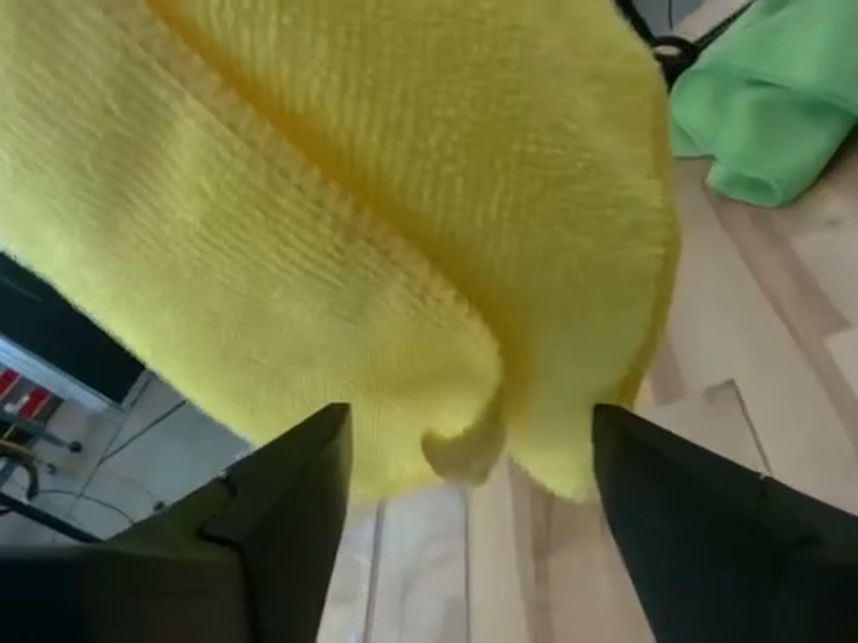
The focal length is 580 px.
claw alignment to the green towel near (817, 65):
right by 0.21 m, then up by 0.08 m
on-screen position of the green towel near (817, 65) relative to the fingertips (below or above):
above
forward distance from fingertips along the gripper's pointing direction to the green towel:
0.26 m
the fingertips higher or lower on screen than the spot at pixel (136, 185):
lower
